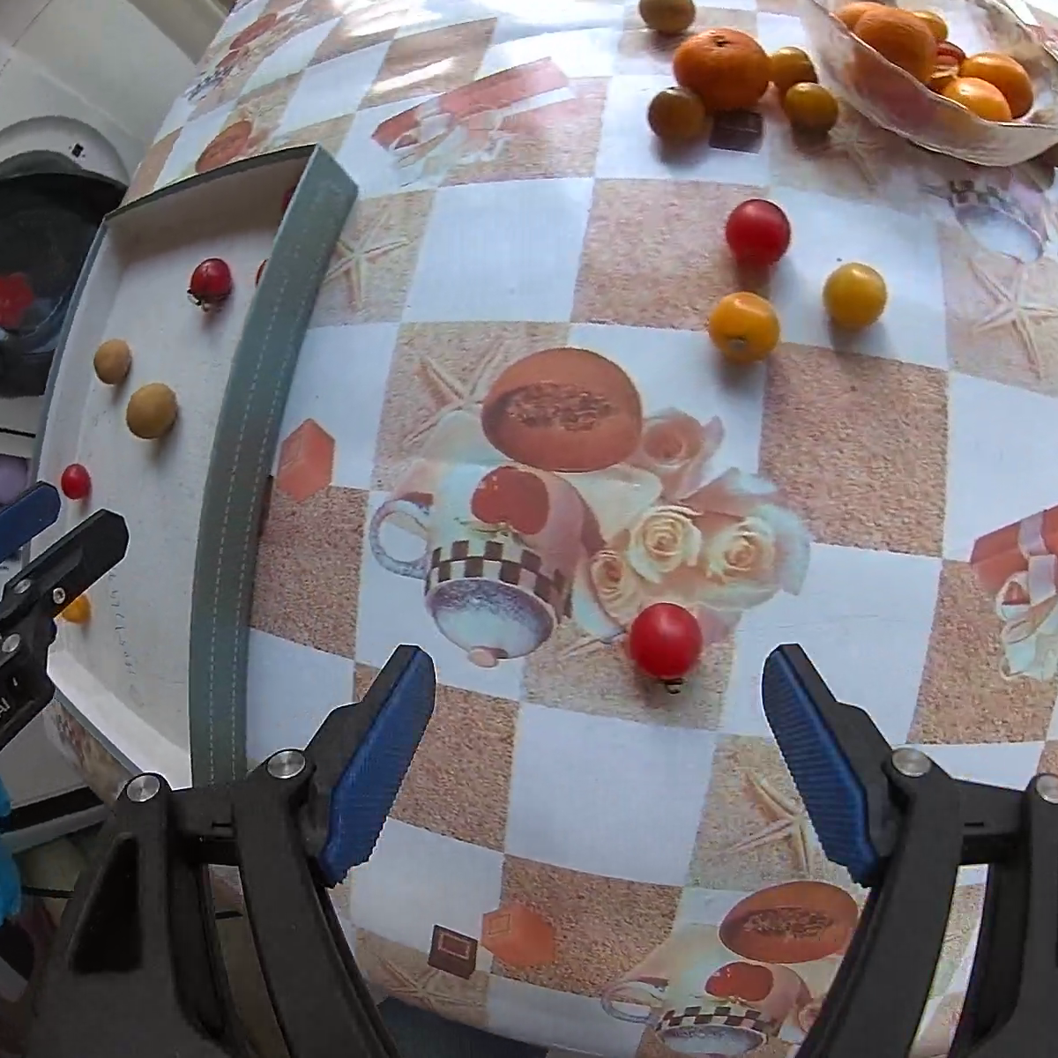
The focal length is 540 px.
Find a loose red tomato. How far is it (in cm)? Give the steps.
Position in the image: (666, 637)
Edge pixels: (641, 674), (688, 611)
Size in the image = sqrt((688 - 641)^2 + (674 - 611)^2) = 79 px
Physical size: about 2.3 cm
Depth = focal length * physical size / size in the image = 540 * 2.3 / 79 = 15.7 cm
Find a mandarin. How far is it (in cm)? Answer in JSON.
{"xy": [721, 69], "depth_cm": 14.5}
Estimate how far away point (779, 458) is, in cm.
16.2
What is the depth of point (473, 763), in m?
0.173
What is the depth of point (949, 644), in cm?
14.9
